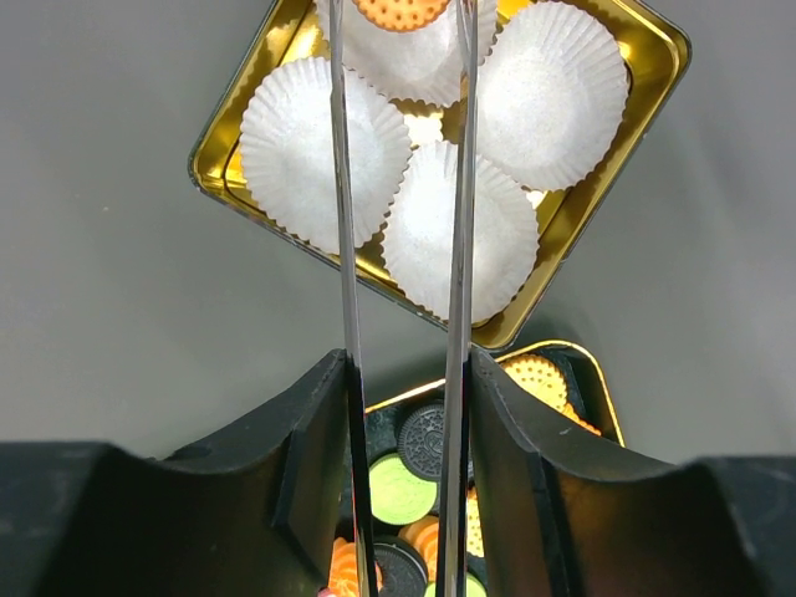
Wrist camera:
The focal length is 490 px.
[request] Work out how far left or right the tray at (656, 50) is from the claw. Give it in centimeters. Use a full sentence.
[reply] In the left-right direction, the tray at (656, 50) is displaced from the claw by 11.6 centimeters to the right.
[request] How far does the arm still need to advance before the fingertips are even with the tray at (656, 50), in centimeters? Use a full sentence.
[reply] The approach depth from the fingertips to the tray at (656, 50) is about 15.5 centimeters.
